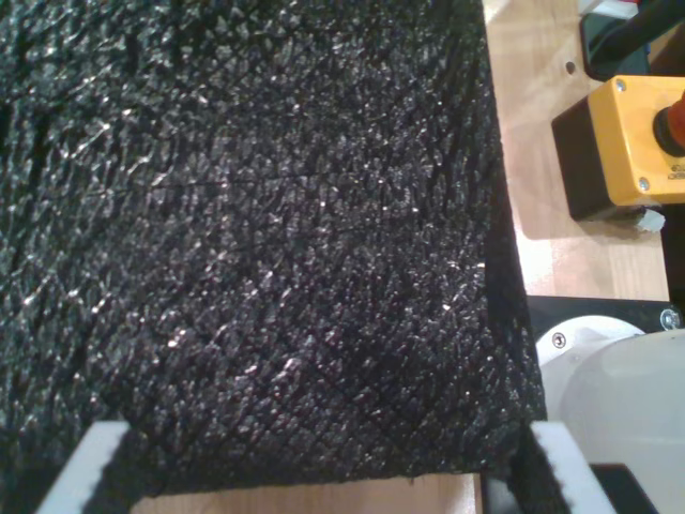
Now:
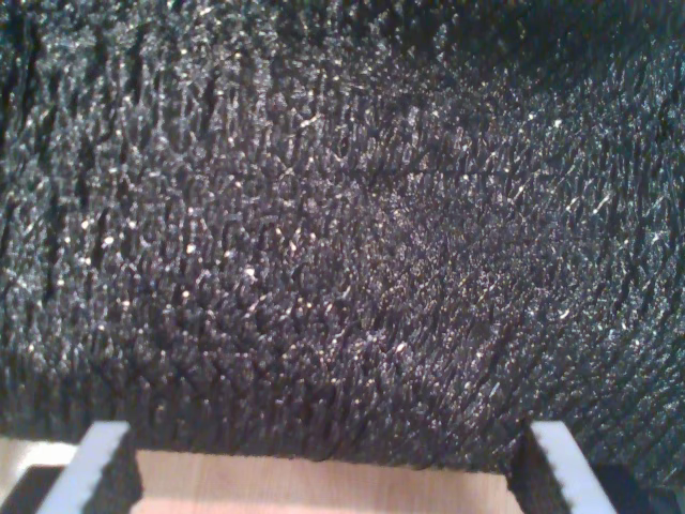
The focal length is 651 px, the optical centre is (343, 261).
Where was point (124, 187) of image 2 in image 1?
out of view
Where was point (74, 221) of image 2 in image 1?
out of view
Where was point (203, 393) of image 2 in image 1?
out of view
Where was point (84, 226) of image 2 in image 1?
out of view
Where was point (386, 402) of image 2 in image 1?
hidden
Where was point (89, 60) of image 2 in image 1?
out of view
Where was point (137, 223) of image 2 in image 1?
out of view
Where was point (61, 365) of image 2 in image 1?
out of view
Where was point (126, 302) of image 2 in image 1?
out of view
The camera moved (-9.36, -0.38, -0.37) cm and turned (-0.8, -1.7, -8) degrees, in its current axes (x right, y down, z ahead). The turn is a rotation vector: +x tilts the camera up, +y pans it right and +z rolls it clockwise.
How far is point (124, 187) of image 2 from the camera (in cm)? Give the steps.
Same point in image 1: out of view, so can't triangulate
Depth by eye ≈ 21.2 cm
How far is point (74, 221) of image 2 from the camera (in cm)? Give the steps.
Same point in image 1: out of view, so can't triangulate
Depth by eye ≈ 20.6 cm
